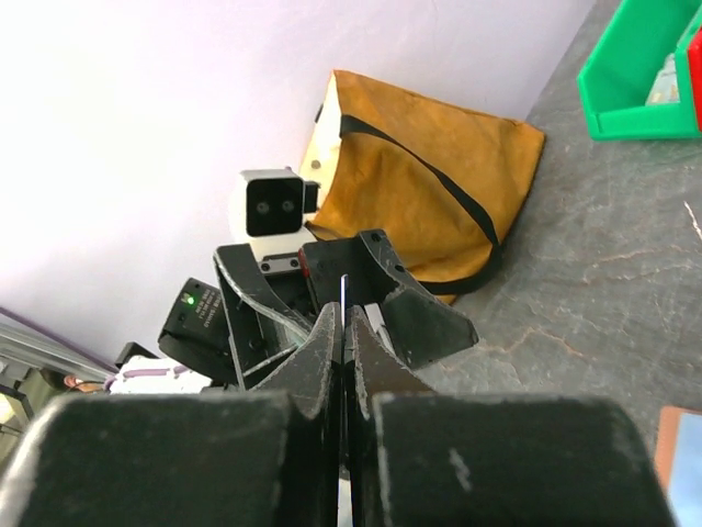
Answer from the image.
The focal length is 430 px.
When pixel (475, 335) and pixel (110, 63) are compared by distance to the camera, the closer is pixel (475, 335).
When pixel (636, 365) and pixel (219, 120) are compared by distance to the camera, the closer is pixel (636, 365).
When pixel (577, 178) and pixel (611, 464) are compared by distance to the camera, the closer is pixel (611, 464).
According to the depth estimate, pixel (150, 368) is 46.9 cm from the camera.
